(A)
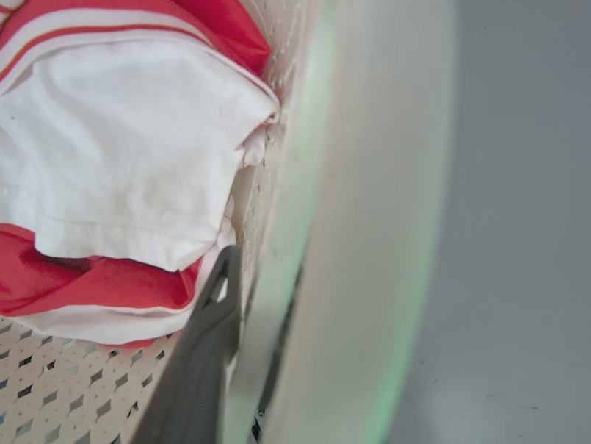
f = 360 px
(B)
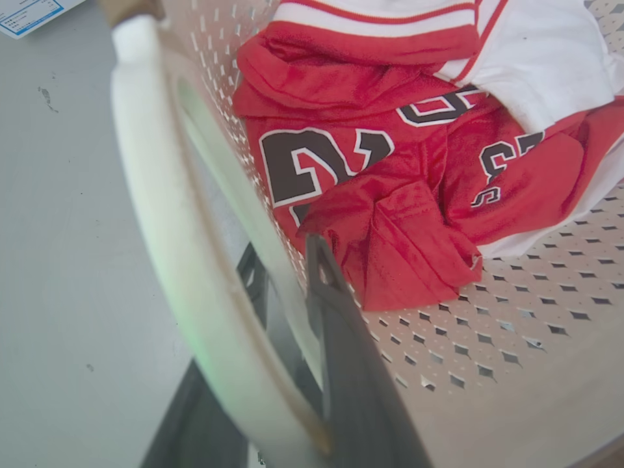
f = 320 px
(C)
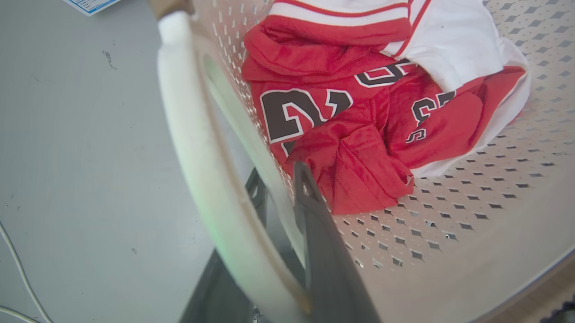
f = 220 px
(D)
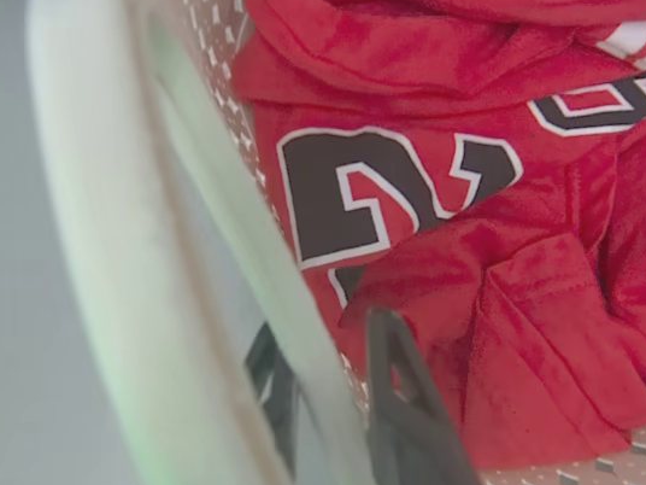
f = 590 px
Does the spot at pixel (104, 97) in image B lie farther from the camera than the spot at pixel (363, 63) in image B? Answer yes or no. yes
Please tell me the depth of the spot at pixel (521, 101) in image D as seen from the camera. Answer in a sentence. The camera sees the spot at pixel (521, 101) in image D at a depth of 208 mm.
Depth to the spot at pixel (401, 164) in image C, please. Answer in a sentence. The distance from the camera to the spot at pixel (401, 164) in image C is 193 mm.
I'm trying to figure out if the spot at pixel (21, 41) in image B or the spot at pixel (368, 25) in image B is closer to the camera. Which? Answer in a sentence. Weighing the spot at pixel (21, 41) in image B against the spot at pixel (368, 25) in image B for camera distance, the nearer is the spot at pixel (368, 25) in image B.
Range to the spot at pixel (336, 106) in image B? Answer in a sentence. Judging by eye, the spot at pixel (336, 106) in image B is 196 mm from the camera.
